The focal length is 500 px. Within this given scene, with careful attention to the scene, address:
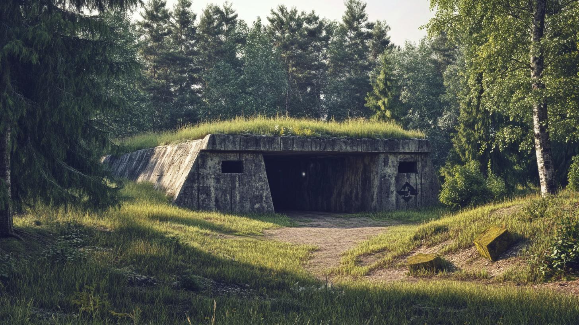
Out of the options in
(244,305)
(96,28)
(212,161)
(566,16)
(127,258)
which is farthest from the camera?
(212,161)

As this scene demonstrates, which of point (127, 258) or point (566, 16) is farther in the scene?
point (566, 16)

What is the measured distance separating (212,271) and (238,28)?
42312 mm

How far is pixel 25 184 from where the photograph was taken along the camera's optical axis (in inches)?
337

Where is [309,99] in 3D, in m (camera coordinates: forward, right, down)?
(47.12, 1.87, -5.98)

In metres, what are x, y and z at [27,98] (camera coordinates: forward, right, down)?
(8.30, -4.38, -1.07)

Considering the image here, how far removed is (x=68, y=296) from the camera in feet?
19.0

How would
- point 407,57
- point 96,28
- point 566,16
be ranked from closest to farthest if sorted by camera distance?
point 96,28, point 566,16, point 407,57

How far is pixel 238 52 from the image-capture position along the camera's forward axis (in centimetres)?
4666

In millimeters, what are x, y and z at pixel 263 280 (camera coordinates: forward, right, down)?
(7297, -389, 1739)

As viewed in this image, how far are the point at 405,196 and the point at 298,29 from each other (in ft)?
112

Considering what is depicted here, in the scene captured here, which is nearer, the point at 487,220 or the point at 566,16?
the point at 487,220

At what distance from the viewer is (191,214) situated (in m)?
13.8

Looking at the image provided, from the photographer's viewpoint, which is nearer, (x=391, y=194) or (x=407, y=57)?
(x=391, y=194)

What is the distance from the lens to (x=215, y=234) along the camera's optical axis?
11.4 m

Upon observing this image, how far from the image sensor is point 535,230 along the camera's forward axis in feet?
28.1

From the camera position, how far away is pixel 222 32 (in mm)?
46938

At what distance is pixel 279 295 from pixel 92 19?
606cm

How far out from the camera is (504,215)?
9812 mm

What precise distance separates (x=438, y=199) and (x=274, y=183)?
10.3 meters

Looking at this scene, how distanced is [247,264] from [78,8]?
18.6 feet

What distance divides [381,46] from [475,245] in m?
45.8

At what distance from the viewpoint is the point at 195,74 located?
4466 cm
